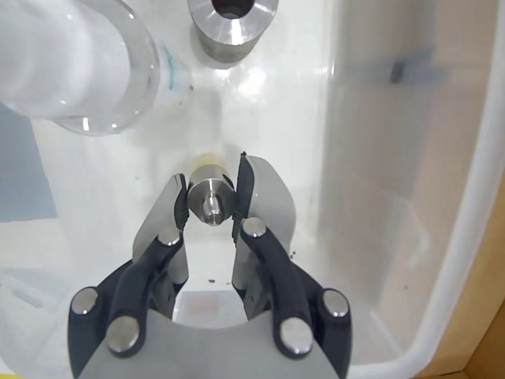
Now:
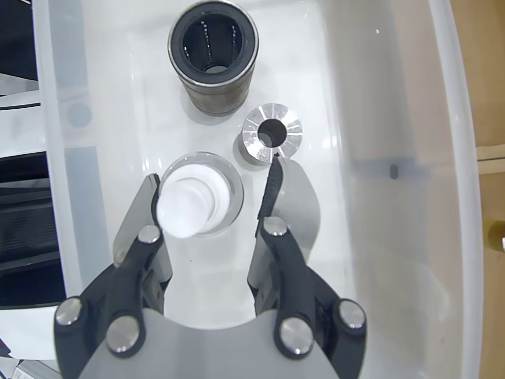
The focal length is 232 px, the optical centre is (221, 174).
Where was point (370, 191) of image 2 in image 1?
[359, 105]
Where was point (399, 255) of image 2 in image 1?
[377, 185]
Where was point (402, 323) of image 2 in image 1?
[362, 260]
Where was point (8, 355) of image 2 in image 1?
out of view
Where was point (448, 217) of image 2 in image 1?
[460, 136]
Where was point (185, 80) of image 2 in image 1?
out of view
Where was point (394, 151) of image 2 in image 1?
[404, 41]
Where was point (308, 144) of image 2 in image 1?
[291, 38]
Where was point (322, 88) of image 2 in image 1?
out of view
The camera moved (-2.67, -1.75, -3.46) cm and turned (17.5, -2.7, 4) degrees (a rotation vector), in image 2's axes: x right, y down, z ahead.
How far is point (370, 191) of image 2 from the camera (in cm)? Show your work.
Match in image 1: (359, 105)
Lens distortion: too large to triangulate
Estimated depth ≈ 16.3 cm
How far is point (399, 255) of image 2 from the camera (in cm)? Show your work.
Match in image 1: (377, 185)
Lens distortion: too large to triangulate
Estimated depth ≈ 13.9 cm
